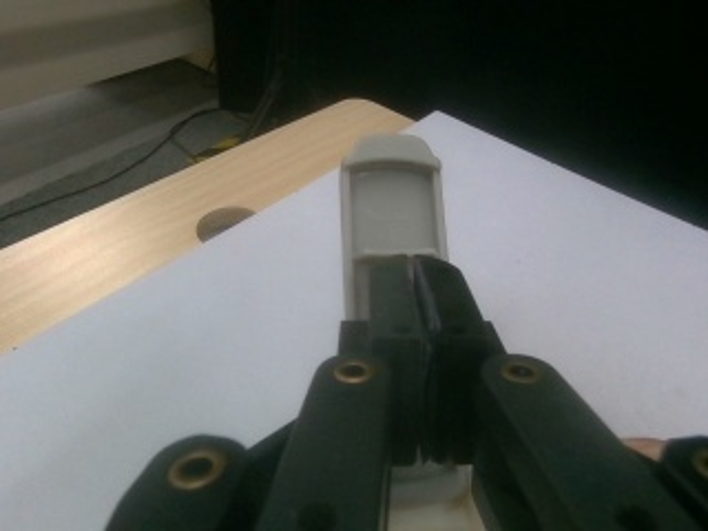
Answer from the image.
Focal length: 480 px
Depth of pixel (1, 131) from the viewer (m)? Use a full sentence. In this image, the depth of pixel (1, 131) is roughly 1.53 m.
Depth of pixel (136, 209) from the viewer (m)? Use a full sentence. In this image, the depth of pixel (136, 209) is roughly 0.36 m.
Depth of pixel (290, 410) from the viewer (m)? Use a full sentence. In this image, the depth of pixel (290, 410) is roughly 0.23 m.
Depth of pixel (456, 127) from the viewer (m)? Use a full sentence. In this image, the depth of pixel (456, 127) is roughly 0.46 m.
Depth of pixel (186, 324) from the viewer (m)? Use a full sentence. In this image, the depth of pixel (186, 324) is roughly 0.26 m.
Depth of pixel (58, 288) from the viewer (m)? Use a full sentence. In this image, the depth of pixel (58, 288) is roughly 0.30 m.
